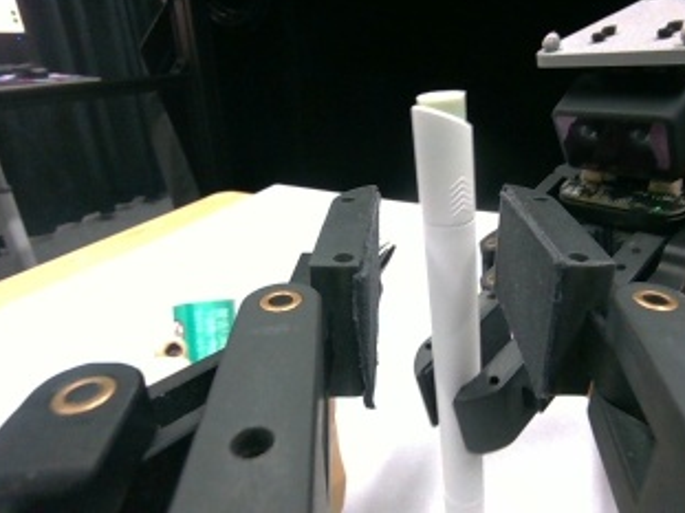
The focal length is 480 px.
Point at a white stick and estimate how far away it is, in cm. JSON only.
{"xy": [441, 131], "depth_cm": 10.4}
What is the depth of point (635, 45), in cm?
15.5
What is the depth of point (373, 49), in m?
1.068
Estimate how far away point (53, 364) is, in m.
0.314
